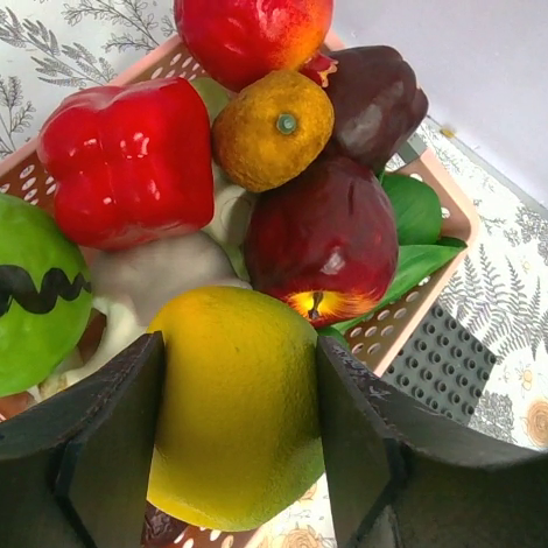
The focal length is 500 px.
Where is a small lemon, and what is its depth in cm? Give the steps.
Pixel: (272, 116)
Endpoints: (222, 166), (325, 93)
Apparent size = sqrt((325 - 222)^2 + (166 - 93)^2) = 126 px
Physical size ≈ 5.2 cm
Distance from the camera = focal length * physical size / apparent size = 500 * 5.2 / 126 = 20.6 cm
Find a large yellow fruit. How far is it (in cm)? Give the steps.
Pixel: (238, 398)
Endpoints: (235, 531), (237, 288)
Apparent size = sqrt((237 - 235)^2 + (531 - 288)^2) = 243 px
Physical size ≈ 6.4 cm
Distance from the camera = focal length * physical size / apparent size = 500 * 6.4 / 243 = 13.2 cm
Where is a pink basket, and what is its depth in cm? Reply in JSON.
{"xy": [430, 297], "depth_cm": 29.9}
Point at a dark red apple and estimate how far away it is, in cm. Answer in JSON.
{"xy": [321, 239], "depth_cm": 21.2}
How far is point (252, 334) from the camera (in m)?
0.132
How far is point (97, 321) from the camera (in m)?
0.221
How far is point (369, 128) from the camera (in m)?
0.257
